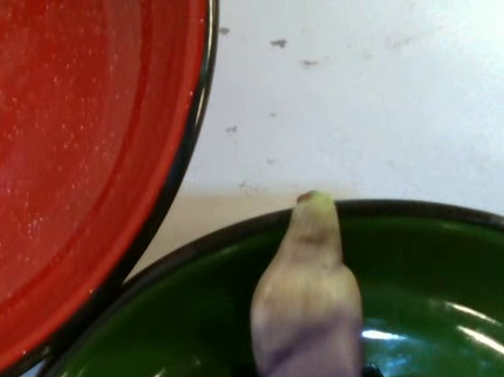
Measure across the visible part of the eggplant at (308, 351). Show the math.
True size ~ 2.4 cm
Edges: (254, 353), (362, 351)
Apparent size = sqrt((362 - 254)**2 + (353 - 351)**2) = 108 px
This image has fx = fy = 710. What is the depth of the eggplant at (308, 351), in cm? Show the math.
Depth = focal length * true size / apparent size = 710 * 2.4 / 108 = 15.8 cm
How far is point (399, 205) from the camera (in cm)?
19.1
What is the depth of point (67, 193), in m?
0.225
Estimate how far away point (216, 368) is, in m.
0.220
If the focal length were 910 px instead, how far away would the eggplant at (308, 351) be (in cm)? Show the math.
Depth = focal length * true size / apparent size = 910 * 2.4 / 108 = 20.2 cm
